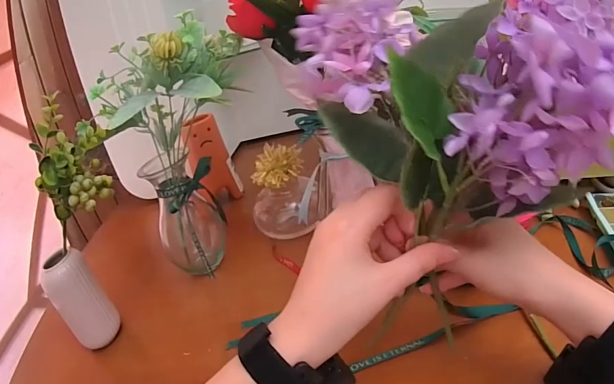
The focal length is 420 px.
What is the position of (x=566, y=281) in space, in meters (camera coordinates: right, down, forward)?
(0.149, 0.047, 0.203)

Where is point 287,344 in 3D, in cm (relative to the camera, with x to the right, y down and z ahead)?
(-1.2, 8.2, 21.6)

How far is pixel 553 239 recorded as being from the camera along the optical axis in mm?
402

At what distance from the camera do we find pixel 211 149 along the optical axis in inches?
23.42

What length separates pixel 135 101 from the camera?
0.345 metres

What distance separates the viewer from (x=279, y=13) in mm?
364

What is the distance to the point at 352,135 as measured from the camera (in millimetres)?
259

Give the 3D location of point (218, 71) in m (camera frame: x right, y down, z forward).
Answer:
(-0.091, -0.122, 0.399)

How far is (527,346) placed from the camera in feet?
0.972

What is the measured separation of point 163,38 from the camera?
0.324 metres

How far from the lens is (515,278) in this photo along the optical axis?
0.217 meters

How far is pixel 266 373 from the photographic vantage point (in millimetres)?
209
